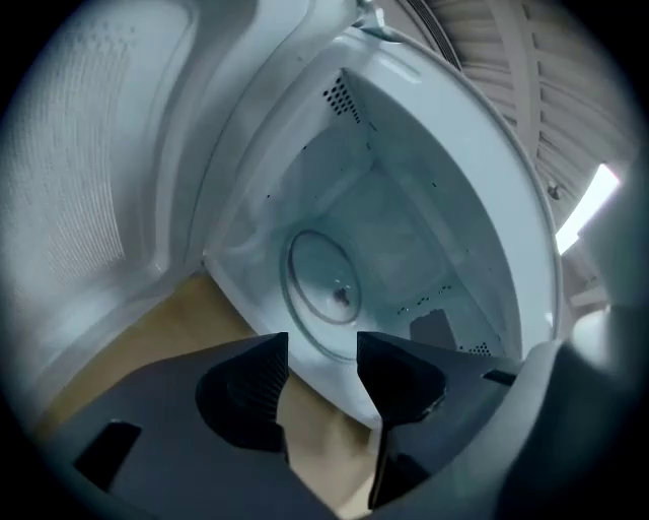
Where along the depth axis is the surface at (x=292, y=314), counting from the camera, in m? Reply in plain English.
It's roughly 0.174m from the lens.

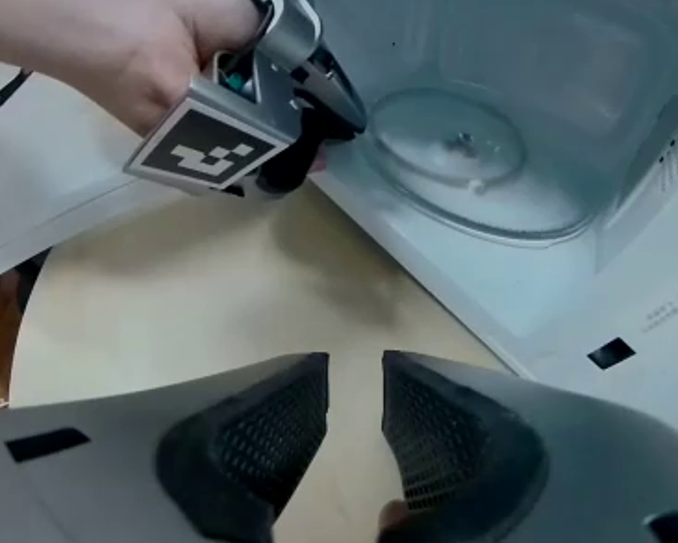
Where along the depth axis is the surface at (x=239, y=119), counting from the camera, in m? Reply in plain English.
It's roughly 0.090m from the lens.

